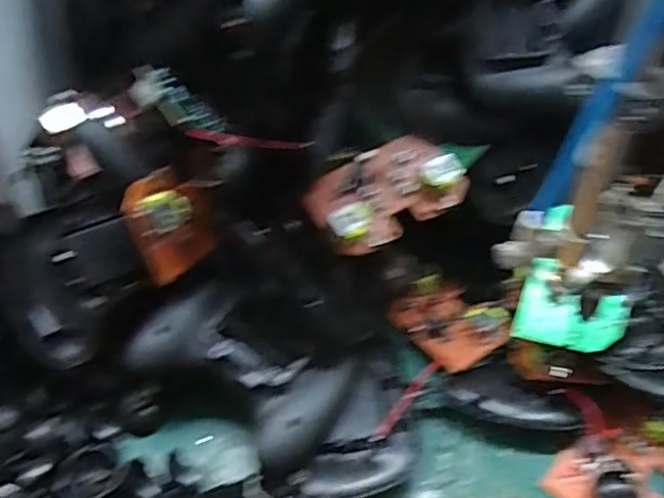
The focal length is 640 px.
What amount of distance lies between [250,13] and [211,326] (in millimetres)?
178

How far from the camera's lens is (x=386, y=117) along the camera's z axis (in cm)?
42.6

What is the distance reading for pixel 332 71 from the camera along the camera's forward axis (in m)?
0.35

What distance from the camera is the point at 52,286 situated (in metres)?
0.39

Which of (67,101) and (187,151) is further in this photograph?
(67,101)

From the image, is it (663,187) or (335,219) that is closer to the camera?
(663,187)

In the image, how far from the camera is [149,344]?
14.51 inches

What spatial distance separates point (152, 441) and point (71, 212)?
0.479 feet

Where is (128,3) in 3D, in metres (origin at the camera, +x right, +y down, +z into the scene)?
(-0.120, -0.145, 0.388)

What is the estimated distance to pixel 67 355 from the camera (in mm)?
372

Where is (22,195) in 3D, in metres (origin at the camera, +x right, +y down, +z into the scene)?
(-0.180, -0.031, 0.389)

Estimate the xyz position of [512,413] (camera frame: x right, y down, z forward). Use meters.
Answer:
(0.109, 0.099, 0.377)

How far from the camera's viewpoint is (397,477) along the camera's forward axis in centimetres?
33.8

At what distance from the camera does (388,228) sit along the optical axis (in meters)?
0.38

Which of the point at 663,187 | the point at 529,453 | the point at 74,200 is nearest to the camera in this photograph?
the point at 663,187

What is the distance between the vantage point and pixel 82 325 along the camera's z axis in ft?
1.25

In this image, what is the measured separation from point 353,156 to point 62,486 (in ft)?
0.79

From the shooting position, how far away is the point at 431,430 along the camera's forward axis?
375 mm

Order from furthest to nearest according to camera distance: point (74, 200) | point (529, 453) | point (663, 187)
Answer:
point (74, 200)
point (529, 453)
point (663, 187)

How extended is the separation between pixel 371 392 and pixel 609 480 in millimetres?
142

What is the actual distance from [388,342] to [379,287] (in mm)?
39

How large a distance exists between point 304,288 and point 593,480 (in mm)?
194

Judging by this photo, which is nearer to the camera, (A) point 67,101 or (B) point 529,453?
(B) point 529,453
